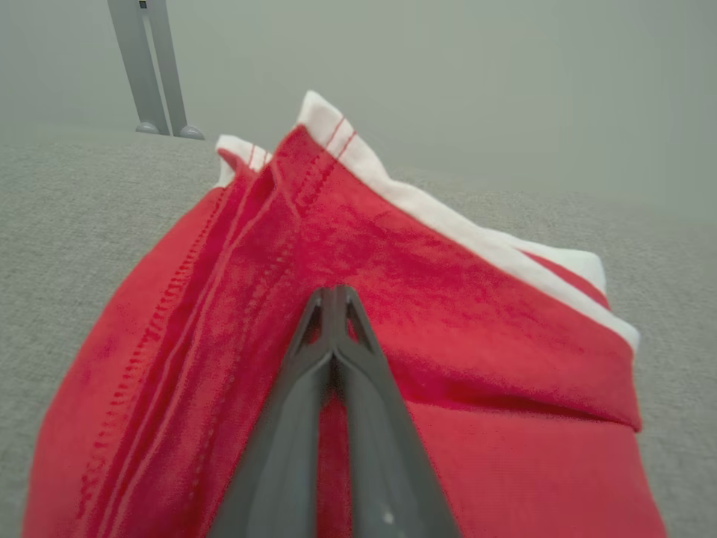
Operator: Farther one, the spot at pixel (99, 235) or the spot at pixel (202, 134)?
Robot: the spot at pixel (202, 134)
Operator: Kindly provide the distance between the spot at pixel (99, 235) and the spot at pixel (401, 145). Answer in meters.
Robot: 0.477 m
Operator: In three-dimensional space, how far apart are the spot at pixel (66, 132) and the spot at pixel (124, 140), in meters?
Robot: 0.047 m
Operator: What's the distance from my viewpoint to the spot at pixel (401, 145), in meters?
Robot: 0.574 m
